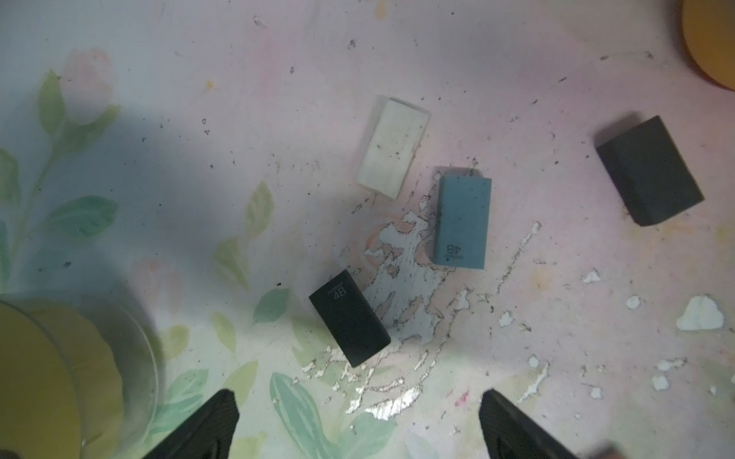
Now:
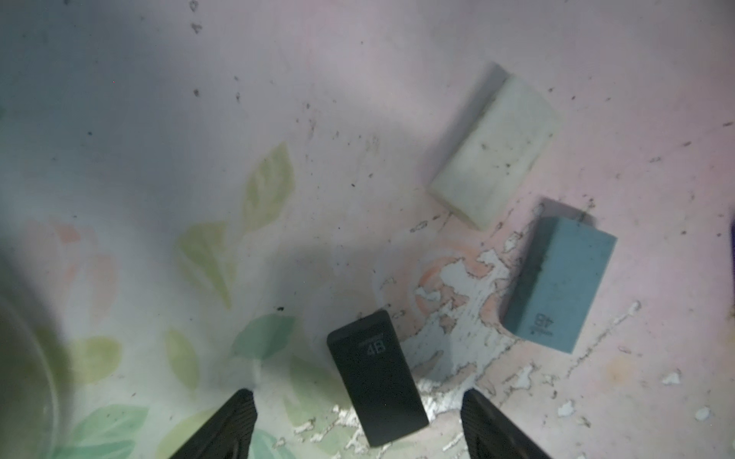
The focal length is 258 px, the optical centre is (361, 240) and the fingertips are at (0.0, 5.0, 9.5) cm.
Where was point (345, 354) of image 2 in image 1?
[321, 302]
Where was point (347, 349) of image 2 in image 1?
[321, 298]
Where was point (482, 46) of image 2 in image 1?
[370, 87]
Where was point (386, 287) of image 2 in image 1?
[344, 254]
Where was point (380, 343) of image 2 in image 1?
[342, 289]
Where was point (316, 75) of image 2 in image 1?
[274, 136]
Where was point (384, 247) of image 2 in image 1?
[337, 227]
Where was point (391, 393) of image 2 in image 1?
[358, 323]
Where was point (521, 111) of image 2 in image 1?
[397, 119]
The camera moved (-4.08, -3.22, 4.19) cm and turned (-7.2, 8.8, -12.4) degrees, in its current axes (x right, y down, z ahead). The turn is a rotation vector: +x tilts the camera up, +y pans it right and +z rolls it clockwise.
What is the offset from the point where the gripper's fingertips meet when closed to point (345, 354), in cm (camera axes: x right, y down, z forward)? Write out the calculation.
Same point in image 1: (321, 302)
Lens distortion: small
Corrected for the turn = (321, 302) rotated by (7.2, -8.8, 12.4) degrees = (271, 256)
Shift in y = 256 - 354 = -98 px
Pixels from centre = 256 - 240 = 16 px
Depth = (focal length * move down - pixels from centre * move ahead) / shift = (258 * (-3.22) - 16 * 4.19) / (-98) = (-830.76 - 67.04) / (-98) = -897.8 / (-98) = 9.2 cm
Right of the camera: about -0.6 cm
Down from the camera: about 3.8 cm
From the fingertips = (right, down, depth) - fingertips = (-0.6, 3.8, 9.2) - (0.0, 5.0, 9.5) = (-0.6, -1.2, -0.3) cm
Between the fingers? maybe
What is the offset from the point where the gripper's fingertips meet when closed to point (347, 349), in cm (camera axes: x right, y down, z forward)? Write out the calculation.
Same point in image 1: (321, 298)
Lens distortion: small
Corrected for the turn = (321, 298) rotated by (7.2, -8.8, 12.4) degrees = (272, 252)
Shift in y = 252 - 349 = -97 px
Pixels from centre = 252 - 240 = 12 px
Depth = (focal length * move down - pixels from centre * move ahead) / shift = (258 * (-3.22) - 12 * 4.19) / (-97) = (-830.76 - 50.28) / (-97) = -881.04 / (-97) = 9.1 cm
Right of the camera: about -0.5 cm
Down from the camera: about 3.6 cm
From the fingertips = (right, down, depth) - fingertips = (-0.5, 3.6, 9.1) - (0.0, 5.0, 9.5) = (-0.5, -1.4, -0.4) cm
Between the fingers? maybe
